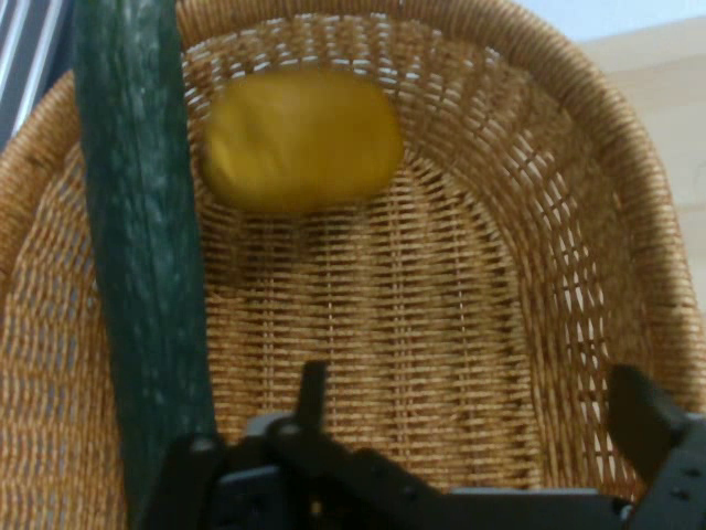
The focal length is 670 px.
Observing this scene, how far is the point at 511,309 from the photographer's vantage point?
0.289m

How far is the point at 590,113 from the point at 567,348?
0.310ft

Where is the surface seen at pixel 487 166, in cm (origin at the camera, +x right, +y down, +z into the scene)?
(6.0, -4.4, 29.9)

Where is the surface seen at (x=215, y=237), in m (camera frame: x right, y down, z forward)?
(-0.067, -0.013, 0.322)

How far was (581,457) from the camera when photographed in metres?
0.265

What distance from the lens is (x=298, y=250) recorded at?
314mm

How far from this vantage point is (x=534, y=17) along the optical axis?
0.839 feet

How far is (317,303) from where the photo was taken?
305 mm

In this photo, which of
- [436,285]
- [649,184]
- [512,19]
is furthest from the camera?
[436,285]

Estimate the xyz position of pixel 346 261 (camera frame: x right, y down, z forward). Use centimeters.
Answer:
(-0.3, -0.1, 30.8)

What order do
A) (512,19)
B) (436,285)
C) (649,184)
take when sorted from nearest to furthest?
(649,184) < (512,19) < (436,285)

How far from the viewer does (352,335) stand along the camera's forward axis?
0.297 m

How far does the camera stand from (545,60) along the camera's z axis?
0.257m

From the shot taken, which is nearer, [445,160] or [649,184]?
[649,184]

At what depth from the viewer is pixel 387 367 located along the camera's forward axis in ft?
0.954

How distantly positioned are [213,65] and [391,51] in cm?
8.1

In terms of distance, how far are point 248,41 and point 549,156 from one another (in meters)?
0.143

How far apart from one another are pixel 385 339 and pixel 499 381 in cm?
5.1

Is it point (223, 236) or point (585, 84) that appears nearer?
point (585, 84)

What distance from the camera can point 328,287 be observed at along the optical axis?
1.004ft

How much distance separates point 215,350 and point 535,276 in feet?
0.481

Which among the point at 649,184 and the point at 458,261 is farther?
the point at 458,261

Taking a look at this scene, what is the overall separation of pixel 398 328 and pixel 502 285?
0.161 feet
